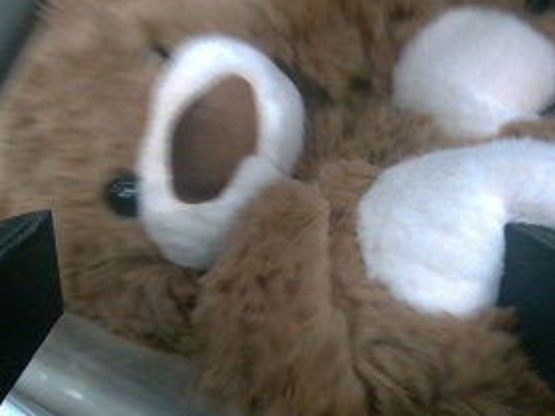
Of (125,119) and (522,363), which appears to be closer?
(522,363)

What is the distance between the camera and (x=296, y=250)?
0.289 feet

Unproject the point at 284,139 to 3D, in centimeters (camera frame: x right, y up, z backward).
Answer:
(0.1, 1.8, -11.3)

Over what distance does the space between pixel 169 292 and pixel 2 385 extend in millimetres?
51

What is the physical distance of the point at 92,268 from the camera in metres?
0.116

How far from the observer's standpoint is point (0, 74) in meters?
0.132

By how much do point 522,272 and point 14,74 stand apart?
15.0 cm

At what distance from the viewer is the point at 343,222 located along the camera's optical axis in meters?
0.096

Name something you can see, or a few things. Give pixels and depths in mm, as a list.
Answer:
- white paw (452, 222): 86 mm
- brown teddy bear (326, 304): 84 mm

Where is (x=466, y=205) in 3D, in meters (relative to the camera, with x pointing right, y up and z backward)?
(0.035, 0.001, -0.085)

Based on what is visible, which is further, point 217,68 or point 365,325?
point 217,68

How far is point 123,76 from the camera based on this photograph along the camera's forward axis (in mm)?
116

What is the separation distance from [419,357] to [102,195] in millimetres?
87

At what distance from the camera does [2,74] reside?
0.133 m

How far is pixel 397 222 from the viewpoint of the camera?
9.0 centimetres

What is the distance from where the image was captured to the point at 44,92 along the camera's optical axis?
0.406 feet

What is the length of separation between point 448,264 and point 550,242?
0.054 feet

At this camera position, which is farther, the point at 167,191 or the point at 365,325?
the point at 167,191
